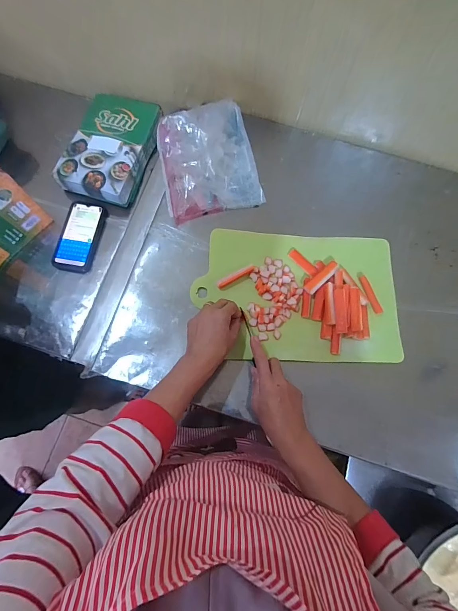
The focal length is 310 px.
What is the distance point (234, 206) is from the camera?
2.010 ft

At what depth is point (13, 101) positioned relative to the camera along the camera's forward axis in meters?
0.818

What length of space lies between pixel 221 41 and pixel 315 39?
172 mm

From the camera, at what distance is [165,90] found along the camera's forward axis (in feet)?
2.273

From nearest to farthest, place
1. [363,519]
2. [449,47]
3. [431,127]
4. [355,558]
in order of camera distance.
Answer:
[355,558] → [363,519] → [449,47] → [431,127]

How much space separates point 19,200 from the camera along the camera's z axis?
59.0cm

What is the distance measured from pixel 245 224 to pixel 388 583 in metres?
0.697

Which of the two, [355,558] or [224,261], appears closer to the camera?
[355,558]

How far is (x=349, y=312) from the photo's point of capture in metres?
0.532

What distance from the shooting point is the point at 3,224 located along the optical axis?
23.75 inches

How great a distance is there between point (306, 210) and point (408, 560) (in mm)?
646

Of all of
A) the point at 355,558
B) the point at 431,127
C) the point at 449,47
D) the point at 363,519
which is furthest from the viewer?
the point at 431,127

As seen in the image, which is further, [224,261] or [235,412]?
[224,261]

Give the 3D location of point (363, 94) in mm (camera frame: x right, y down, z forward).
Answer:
(243, -379, 556)

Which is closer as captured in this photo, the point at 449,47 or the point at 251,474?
the point at 251,474

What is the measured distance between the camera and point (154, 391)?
413 mm

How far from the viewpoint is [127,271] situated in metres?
0.585

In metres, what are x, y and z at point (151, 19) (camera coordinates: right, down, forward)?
(-0.152, -0.564, 0.609)

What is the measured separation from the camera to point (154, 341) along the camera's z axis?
1.784ft

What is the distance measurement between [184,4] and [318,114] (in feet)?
1.032

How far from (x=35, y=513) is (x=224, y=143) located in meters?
0.635

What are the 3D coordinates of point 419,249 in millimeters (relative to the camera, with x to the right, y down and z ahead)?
(375, -109, 609)

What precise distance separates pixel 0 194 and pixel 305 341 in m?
0.613
